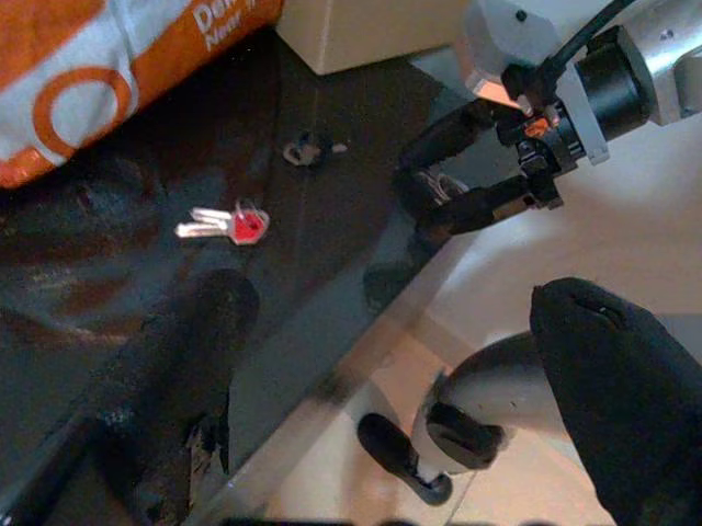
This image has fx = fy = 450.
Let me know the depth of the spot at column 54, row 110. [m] about 0.242 meters
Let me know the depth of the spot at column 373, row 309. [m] about 0.276 meters
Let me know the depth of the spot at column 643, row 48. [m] about 0.207 meters
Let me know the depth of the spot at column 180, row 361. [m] about 0.066 meters
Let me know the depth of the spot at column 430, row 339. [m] about 0.876 meters
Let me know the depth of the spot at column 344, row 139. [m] about 0.342 meters
